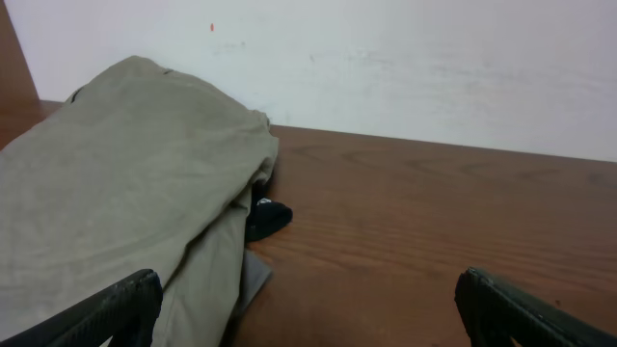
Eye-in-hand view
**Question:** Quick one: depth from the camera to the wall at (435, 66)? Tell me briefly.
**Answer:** Depth: 546 mm.

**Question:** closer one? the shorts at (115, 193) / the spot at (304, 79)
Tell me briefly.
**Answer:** Closer: the shorts at (115, 193)

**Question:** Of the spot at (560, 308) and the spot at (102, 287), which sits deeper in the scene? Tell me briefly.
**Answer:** the spot at (560, 308)

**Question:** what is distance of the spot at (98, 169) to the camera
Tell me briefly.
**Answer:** 278 mm.

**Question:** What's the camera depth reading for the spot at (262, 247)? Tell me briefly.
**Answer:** The spot at (262, 247) sits about 331 mm away.

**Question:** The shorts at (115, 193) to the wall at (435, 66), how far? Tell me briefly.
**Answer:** The distance is about 518 mm.

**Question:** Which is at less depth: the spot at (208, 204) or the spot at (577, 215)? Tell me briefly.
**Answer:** Closer: the spot at (208, 204)

